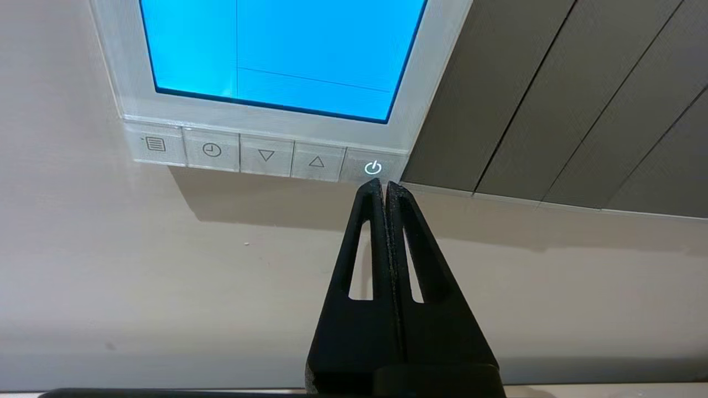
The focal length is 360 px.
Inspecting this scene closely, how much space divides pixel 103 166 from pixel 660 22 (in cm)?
18.3

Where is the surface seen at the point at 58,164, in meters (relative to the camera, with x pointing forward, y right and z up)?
(0.128, -0.107, 0.014)

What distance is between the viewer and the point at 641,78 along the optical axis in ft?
0.35

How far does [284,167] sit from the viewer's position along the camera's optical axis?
115mm

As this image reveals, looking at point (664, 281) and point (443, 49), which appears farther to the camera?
point (664, 281)

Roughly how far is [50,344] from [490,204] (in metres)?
0.27

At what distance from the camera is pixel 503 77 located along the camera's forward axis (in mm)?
104

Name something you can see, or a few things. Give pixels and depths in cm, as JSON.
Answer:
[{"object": "power key", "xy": [374, 167], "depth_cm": 11.8}]

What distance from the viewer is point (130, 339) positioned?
0.727 feet

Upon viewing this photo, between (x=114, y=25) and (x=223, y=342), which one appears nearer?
(x=114, y=25)

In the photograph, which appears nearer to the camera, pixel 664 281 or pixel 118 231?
pixel 118 231

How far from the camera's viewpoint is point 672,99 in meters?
0.11

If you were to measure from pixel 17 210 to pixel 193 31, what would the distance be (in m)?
0.12

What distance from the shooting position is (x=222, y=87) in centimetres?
9.6

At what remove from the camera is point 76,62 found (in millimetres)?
104

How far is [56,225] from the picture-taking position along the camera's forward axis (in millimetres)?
149

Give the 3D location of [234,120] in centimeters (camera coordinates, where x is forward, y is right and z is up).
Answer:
(10.3, -3.4, 2.4)
